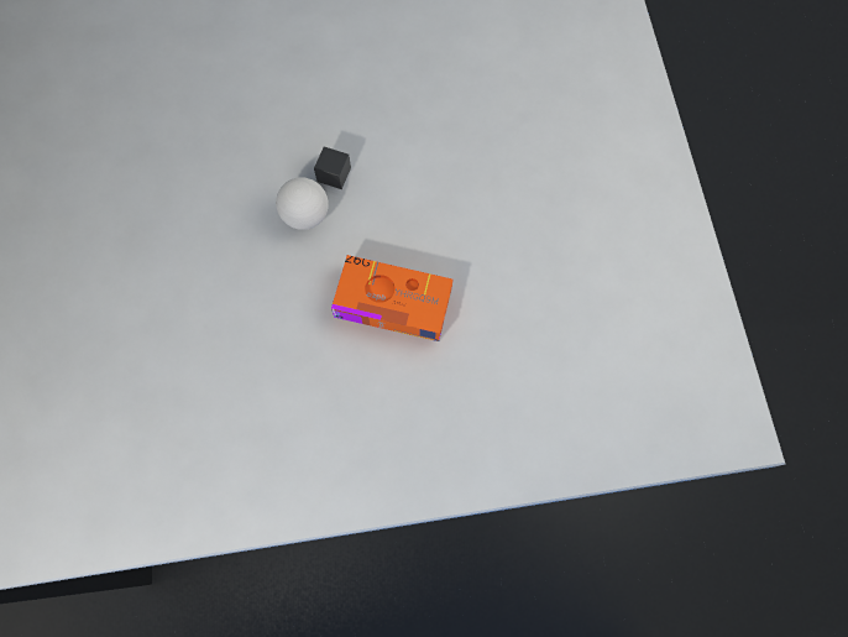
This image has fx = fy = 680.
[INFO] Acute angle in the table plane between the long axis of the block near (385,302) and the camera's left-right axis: 13°
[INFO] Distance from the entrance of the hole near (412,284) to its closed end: 0.006 m
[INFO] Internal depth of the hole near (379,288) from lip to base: 0.007 m
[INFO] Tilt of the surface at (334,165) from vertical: 89°
